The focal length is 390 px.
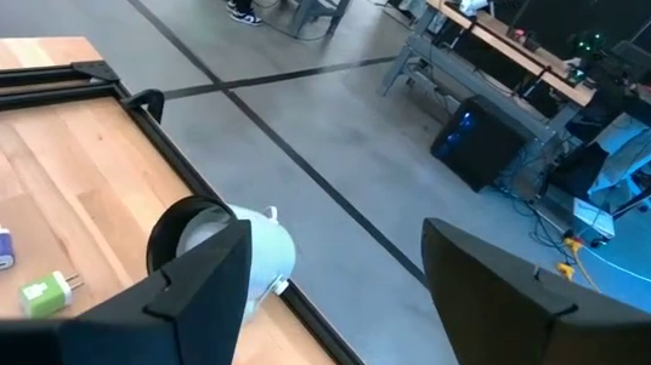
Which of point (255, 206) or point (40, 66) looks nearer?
point (40, 66)

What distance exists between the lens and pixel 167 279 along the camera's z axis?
0.227ft

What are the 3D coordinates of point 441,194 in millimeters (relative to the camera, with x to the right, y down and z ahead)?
(746, 76, 2601)

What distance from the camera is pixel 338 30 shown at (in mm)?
3962

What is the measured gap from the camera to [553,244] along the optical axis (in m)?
2.763

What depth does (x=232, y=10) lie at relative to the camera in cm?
323.6

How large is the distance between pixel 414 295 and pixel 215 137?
1.267 metres

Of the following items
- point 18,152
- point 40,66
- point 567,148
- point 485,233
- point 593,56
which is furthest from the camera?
point 567,148

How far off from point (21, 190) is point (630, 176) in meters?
4.235

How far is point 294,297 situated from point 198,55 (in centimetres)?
238.4

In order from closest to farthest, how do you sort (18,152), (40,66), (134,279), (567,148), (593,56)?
1. (134,279)
2. (18,152)
3. (40,66)
4. (593,56)
5. (567,148)

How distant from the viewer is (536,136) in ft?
8.843

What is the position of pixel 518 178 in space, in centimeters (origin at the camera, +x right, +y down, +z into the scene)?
(149.0, -3.1, 313.8)

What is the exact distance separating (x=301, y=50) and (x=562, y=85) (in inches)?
75.32

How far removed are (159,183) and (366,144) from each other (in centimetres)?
214.5

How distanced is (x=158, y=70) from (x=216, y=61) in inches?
18.01

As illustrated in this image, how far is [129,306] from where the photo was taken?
0.196 feet

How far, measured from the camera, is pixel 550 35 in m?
4.219

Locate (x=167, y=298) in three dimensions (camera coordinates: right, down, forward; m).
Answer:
(-0.025, 0.019, 0.062)

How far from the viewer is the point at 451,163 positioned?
2901 mm

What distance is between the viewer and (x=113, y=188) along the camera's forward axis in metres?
0.546

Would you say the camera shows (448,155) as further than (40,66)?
Yes

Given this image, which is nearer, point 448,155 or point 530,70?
point 530,70
